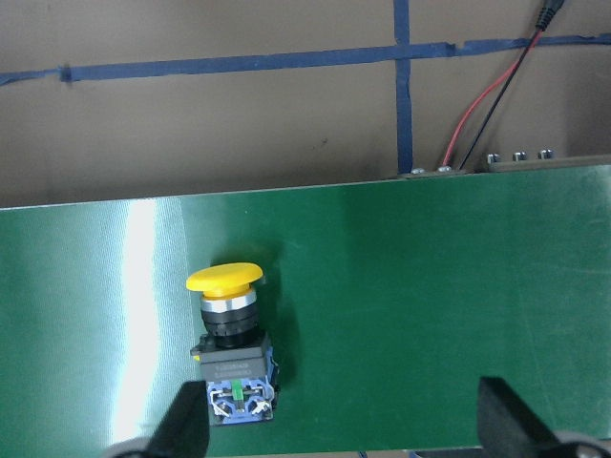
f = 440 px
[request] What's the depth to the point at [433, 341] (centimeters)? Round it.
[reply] Approximately 25 centimeters.
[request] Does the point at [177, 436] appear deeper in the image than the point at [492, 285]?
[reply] no
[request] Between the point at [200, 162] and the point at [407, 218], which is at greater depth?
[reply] That would be the point at [200, 162].
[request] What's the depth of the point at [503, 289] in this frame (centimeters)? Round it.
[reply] 24 centimeters, roughly.
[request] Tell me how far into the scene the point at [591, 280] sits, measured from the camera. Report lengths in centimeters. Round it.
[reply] I'd say 24 centimeters.
